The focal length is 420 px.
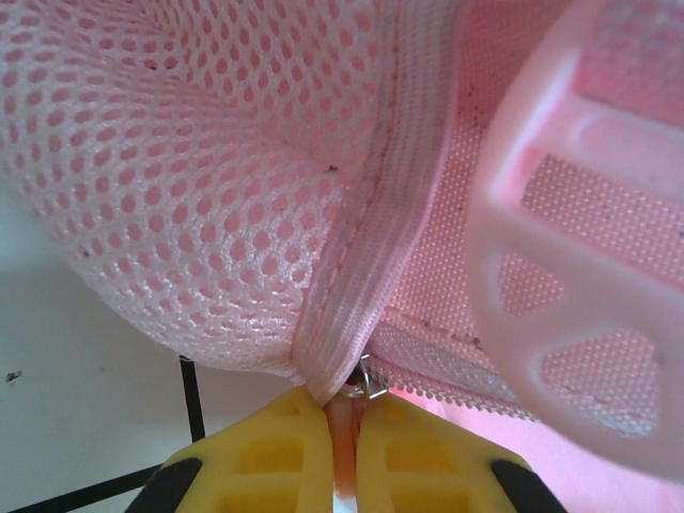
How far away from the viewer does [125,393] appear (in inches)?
4.51

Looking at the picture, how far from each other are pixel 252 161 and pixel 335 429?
51 mm

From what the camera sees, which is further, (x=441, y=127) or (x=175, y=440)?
(x=175, y=440)

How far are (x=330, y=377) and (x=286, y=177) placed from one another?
38 millimetres

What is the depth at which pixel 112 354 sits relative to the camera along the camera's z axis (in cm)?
11.6

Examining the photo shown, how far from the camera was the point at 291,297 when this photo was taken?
7.8 centimetres

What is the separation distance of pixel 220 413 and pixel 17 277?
66 mm

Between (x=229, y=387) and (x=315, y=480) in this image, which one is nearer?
(x=315, y=480)

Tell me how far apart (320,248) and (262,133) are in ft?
0.078

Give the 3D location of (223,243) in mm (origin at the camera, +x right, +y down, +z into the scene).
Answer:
(-20, -3, 74)

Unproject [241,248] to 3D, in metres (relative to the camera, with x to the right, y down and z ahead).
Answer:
(-0.017, -0.002, 0.074)

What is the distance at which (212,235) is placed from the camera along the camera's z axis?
0.074 meters

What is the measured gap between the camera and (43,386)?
0.343ft

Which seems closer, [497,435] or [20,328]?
[20,328]

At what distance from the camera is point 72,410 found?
106mm

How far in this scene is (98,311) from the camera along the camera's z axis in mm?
118

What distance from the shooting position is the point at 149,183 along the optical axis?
7.4 cm

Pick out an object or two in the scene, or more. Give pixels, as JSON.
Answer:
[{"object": "pale pink buckle", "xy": [583, 267]}, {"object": "metal slider ring", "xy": [369, 384]}]
